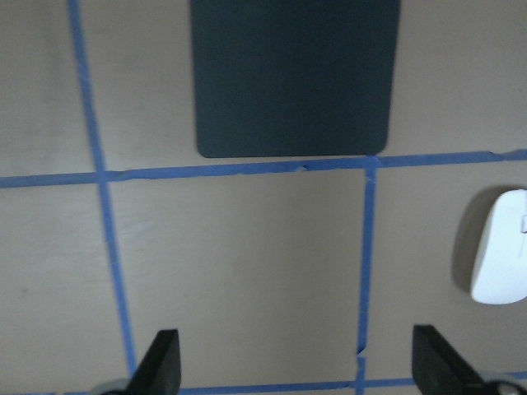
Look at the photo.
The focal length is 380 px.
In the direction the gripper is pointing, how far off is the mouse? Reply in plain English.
The approach-axis offset between the TCP and the mouse is 19.2 centimeters.

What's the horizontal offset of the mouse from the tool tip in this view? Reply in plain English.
The lateral shift required before the jaws line up with the mouse is 20.5 centimeters to the right.

